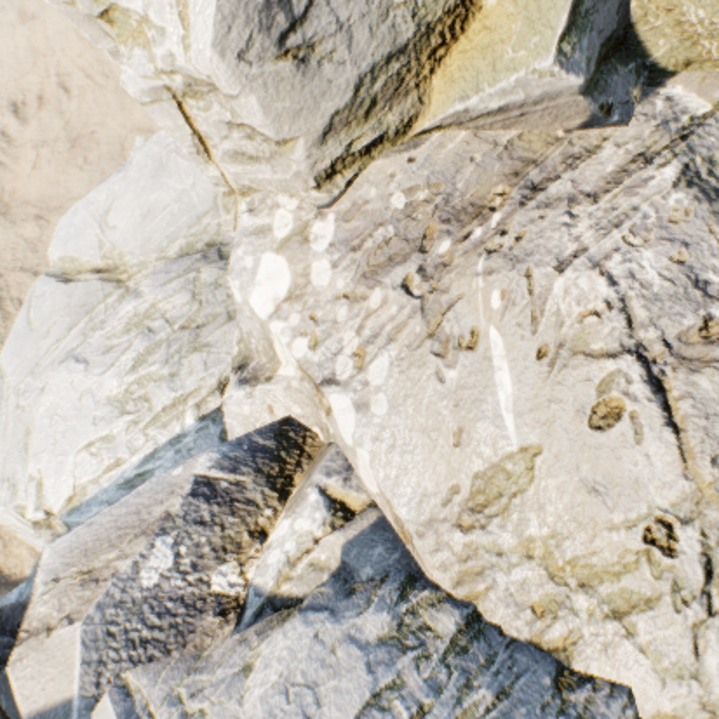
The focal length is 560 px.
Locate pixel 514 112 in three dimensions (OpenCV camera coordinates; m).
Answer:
(2.23, -3.52, 7.69)

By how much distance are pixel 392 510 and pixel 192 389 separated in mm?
6194

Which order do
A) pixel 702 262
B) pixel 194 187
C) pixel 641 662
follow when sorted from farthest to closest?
pixel 194 187 > pixel 702 262 > pixel 641 662

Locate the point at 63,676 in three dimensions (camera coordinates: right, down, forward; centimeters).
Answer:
(-382, 415, 784)

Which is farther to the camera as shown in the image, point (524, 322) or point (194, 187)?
point (194, 187)

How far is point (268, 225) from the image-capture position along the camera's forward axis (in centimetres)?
926

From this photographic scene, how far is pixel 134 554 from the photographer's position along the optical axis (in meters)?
8.28

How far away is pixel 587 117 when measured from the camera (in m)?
7.59

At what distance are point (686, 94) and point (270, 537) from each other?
28.3 feet

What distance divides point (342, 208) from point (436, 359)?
2942 millimetres

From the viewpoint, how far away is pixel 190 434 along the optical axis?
12.1 meters

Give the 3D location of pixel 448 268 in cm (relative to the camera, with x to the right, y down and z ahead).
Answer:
(128, -128, 776)

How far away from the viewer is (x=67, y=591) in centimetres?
832

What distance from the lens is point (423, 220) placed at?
831cm

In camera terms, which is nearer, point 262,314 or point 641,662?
point 641,662

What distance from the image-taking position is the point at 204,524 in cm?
834

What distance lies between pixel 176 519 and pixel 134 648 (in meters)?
1.68

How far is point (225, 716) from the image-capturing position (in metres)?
6.71

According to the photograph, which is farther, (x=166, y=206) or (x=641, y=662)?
(x=166, y=206)

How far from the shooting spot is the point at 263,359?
936 cm

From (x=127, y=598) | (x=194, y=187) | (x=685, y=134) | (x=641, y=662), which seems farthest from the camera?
(x=194, y=187)

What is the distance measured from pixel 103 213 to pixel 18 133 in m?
19.3

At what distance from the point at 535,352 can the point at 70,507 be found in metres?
10.9
